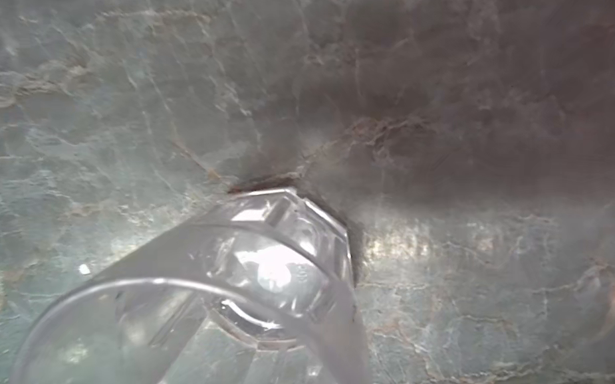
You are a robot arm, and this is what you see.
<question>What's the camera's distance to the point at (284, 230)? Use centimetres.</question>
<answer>15.7 cm</answer>
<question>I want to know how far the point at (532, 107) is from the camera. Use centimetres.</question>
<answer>15.0 cm</answer>
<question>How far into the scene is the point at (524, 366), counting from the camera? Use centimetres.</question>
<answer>17.5 cm</answer>
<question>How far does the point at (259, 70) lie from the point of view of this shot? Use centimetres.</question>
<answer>16.0 cm</answer>
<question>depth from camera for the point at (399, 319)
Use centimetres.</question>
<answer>17.7 cm</answer>
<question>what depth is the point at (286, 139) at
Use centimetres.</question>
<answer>16.5 cm</answer>
